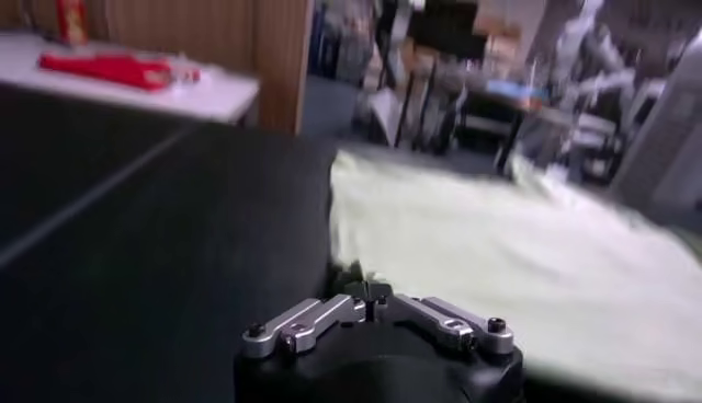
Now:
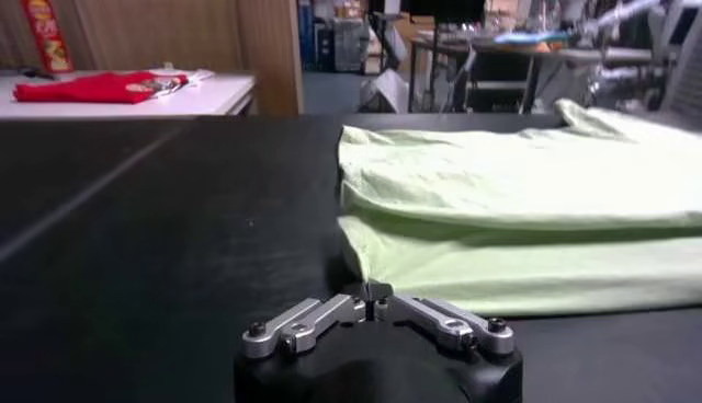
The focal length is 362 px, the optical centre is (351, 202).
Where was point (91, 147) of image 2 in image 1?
[116, 132]
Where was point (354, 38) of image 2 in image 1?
[359, 51]
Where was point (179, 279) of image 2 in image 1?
[199, 265]
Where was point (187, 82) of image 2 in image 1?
[199, 79]
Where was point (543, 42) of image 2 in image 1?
[527, 97]
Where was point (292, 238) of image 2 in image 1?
[285, 246]
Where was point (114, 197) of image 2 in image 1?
[141, 186]
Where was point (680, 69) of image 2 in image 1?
[635, 148]
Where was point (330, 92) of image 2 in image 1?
[326, 98]
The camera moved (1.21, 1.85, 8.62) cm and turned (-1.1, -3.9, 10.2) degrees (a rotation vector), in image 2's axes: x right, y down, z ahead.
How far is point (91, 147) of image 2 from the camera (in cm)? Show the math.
Same point in image 1: (116, 132)
Lens distortion: small
Corrected for the turn = (116, 132) rotated by (1.1, 3.9, -10.2) degrees = (140, 167)
Shift in x = 140 − 91 = 49 px
Pixels from centre = 140 − 351 = -211 px
Depth = (focal length × move right − pixels from centre × move ahead) ÷ shift = (362 × 1.21 − (-211) × 8.62) ÷ 49 = (438.02 − (-1818.82)) ÷ 49 = 2256.84 ÷ 49 = 46.1 cm
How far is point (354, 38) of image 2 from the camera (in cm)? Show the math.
Same point in image 1: (359, 51)
Lens distortion: small
Corrected for the turn = (359, 51) rotated by (1.1, 3.9, -10.2) degrees = (356, 41)
Shift in y = 41 − 38 = 3 px, too small to triangulate
Depth ≈ 574.8 cm
